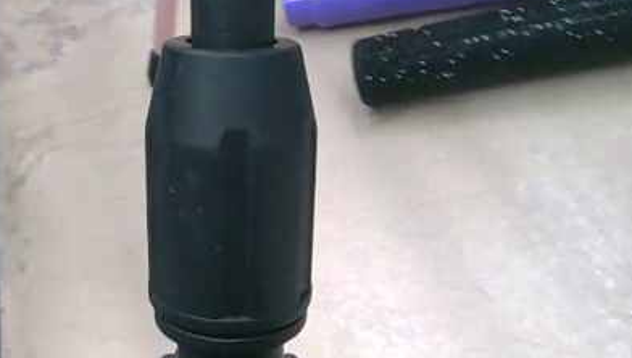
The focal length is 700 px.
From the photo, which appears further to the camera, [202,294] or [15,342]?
[15,342]

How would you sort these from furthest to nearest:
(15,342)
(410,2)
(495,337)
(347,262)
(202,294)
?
(410,2) > (15,342) > (347,262) > (495,337) > (202,294)

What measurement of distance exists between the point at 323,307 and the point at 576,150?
0.490ft

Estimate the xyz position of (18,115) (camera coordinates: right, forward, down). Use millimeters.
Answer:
(-227, 514, -49)

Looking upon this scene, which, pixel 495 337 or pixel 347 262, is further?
pixel 347 262

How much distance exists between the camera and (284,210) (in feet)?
0.308

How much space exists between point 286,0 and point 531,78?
0.534ft

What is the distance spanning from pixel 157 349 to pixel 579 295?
20.8 cm

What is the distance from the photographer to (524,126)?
15.06 inches

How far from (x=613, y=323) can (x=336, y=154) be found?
0.168 m

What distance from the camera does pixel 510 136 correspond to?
1.251ft

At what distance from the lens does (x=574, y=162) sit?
0.362 meters

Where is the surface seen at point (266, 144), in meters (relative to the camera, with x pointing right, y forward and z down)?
(-0.007, 0.090, -0.004)

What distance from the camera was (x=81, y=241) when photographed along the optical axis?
42.2cm

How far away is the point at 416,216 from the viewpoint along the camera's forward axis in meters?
0.368

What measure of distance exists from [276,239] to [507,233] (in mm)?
273

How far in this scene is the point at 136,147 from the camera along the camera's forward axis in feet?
1.498

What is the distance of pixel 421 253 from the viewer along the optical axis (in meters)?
0.354

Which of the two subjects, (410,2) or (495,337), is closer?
(495,337)

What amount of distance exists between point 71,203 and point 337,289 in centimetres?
19.5

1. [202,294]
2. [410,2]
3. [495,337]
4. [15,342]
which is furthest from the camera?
[410,2]

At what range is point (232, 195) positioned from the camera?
90 millimetres

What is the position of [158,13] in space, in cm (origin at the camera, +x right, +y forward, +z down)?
(-10.4, 45.2, -10.8)
